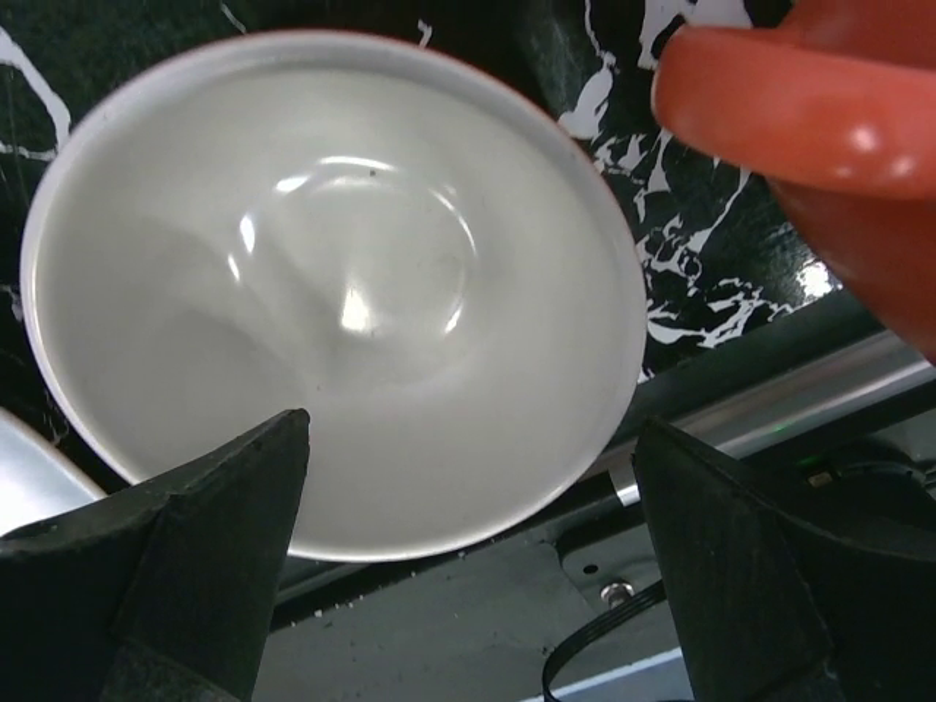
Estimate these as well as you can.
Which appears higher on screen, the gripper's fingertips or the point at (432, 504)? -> the gripper's fingertips
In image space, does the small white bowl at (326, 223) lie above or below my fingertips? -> above
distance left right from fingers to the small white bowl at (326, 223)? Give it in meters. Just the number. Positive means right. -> -0.035
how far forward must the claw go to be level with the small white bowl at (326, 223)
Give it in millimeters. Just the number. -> 39
